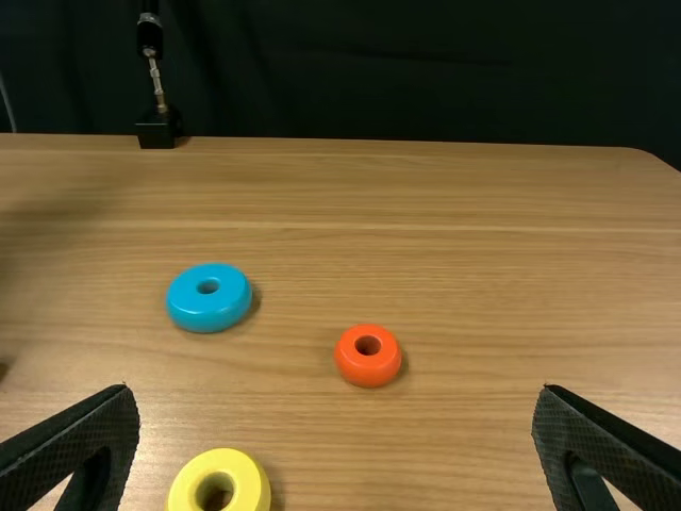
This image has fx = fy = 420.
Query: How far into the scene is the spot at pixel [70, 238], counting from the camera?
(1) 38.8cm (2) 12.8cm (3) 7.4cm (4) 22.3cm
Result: 1
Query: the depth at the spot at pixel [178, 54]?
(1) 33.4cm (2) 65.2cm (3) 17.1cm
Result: 2
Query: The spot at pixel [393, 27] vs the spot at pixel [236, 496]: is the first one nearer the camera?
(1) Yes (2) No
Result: 2
